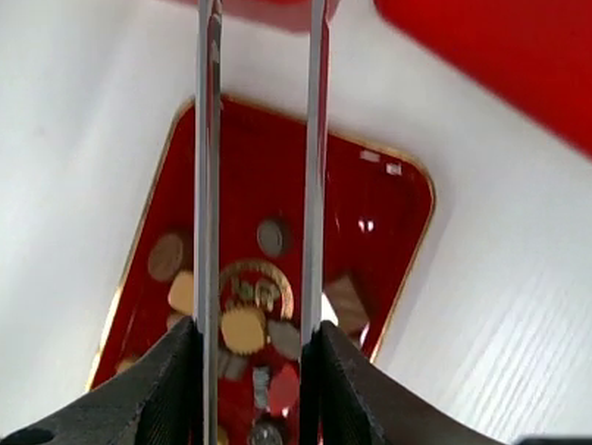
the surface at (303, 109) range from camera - 0.363 meters.
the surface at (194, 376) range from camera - 0.118 meters.
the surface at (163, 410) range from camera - 0.084 meters.
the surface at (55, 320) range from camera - 0.391 meters.
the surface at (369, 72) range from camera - 0.357 meters.
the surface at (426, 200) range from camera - 0.339 meters.
